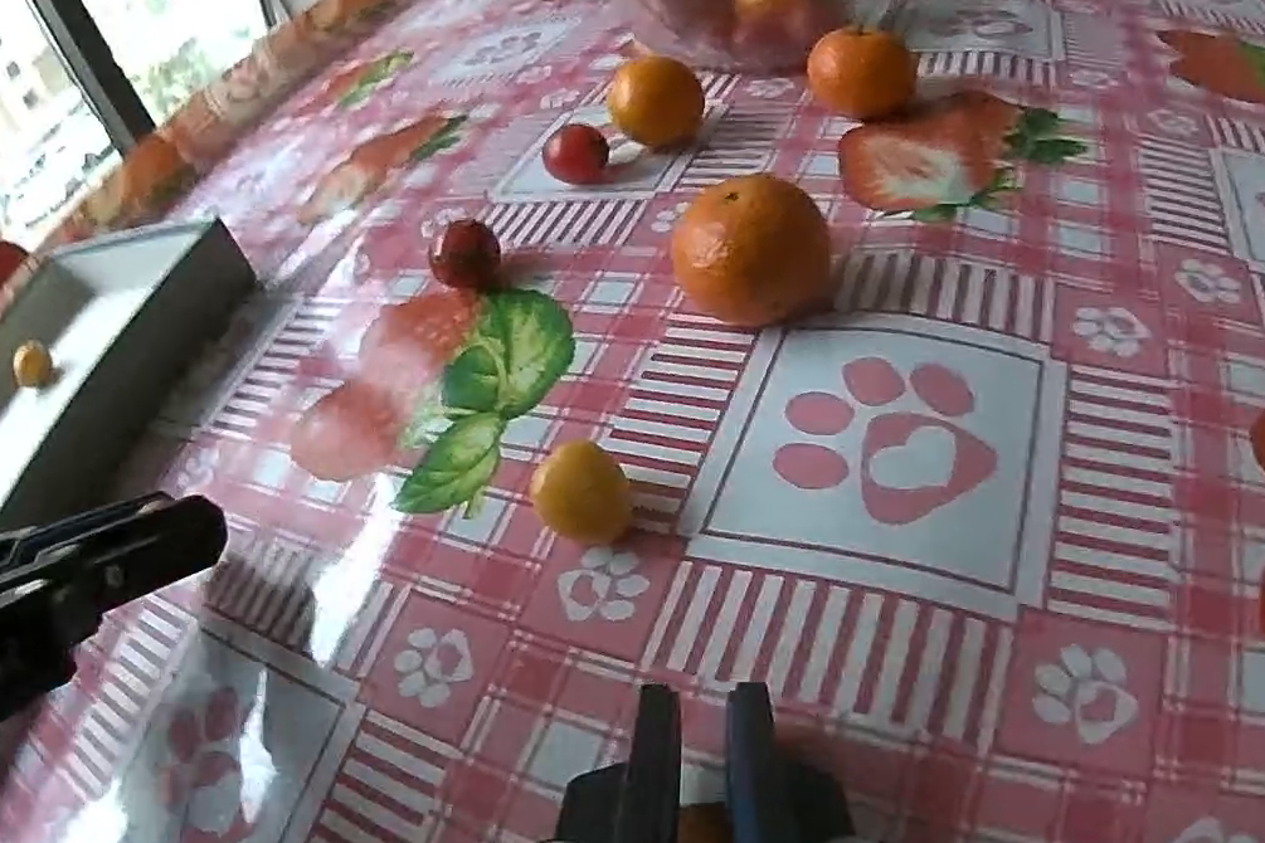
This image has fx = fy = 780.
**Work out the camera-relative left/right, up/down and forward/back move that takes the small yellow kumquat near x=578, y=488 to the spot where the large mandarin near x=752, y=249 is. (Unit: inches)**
Right: 1.4 inches / up: 2.2 inches / forward: 0.6 inches

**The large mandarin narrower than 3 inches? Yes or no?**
Yes

